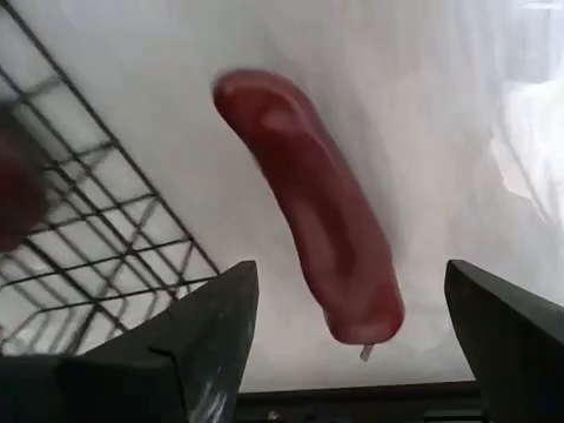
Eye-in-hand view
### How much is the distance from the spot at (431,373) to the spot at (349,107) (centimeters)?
About 17.8 centimeters

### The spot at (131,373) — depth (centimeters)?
About 5.0 centimeters

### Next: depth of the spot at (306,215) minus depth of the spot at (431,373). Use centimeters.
About -9.1 centimeters

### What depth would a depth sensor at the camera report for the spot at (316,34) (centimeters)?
About 12.5 centimeters

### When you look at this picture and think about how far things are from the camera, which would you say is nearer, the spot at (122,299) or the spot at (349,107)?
The spot at (349,107)

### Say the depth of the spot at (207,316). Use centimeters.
About 7.4 centimeters

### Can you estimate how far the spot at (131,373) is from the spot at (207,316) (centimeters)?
About 2.4 centimeters

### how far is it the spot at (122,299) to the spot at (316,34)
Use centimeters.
About 20.6 centimeters

